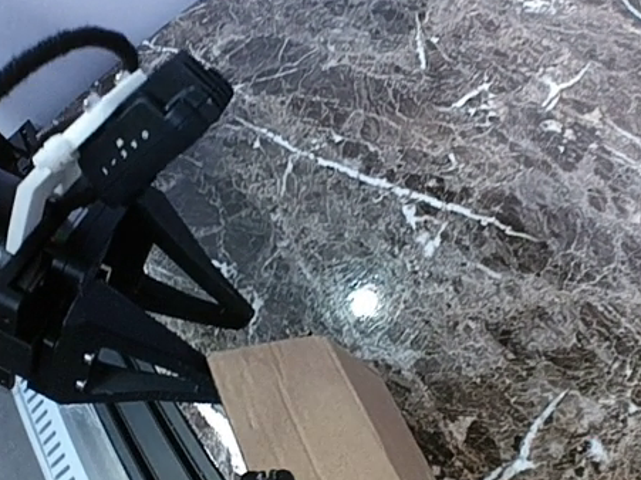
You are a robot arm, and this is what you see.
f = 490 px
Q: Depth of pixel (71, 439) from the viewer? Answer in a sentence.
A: The distance from the camera to pixel (71, 439) is 306 mm.
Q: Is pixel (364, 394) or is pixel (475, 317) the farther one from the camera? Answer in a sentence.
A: Of pixel (364, 394) and pixel (475, 317), the one farther from the camera is pixel (475, 317).
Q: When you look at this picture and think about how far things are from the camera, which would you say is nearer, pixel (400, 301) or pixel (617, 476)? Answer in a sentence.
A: Of pixel (617, 476) and pixel (400, 301), the one nearer the lens is pixel (617, 476).
